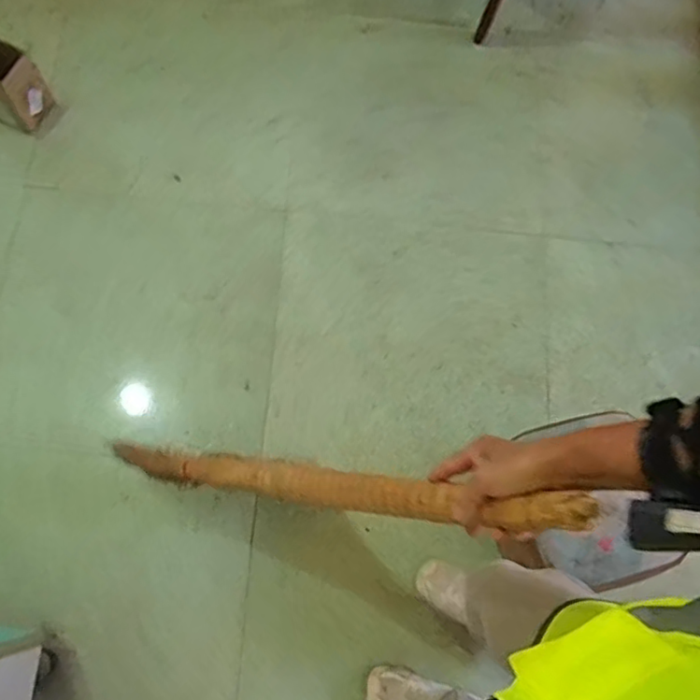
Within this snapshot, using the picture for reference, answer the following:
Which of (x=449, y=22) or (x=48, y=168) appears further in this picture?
(x=449, y=22)

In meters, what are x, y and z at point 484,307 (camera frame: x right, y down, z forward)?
(0.301, -0.091, 1.373)

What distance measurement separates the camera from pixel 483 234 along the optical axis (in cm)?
142.5

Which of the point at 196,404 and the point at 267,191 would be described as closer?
the point at 196,404

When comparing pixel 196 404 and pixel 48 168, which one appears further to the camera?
pixel 48 168

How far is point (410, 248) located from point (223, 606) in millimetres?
864

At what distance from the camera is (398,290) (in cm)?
135.9

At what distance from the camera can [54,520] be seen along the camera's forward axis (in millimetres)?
1094

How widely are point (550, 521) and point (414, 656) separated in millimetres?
770

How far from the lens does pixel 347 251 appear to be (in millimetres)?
1357

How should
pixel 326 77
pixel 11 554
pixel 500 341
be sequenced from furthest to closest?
pixel 326 77, pixel 500 341, pixel 11 554

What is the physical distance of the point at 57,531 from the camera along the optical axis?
1.09m

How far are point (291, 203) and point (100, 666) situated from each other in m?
1.04

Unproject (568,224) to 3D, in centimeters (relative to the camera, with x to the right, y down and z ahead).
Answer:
(50.7, -28.8, 145.1)

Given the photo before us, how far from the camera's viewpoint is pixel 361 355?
131.3cm

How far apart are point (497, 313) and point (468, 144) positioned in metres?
0.47

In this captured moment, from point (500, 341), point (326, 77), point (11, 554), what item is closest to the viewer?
point (11, 554)

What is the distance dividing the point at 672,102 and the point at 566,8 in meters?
0.39

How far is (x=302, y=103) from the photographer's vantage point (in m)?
1.54

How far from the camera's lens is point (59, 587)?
105.1 centimetres

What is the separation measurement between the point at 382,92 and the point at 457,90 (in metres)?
0.19

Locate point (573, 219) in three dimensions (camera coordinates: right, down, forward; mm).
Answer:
(521, -302, 1461)

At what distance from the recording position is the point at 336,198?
1412mm
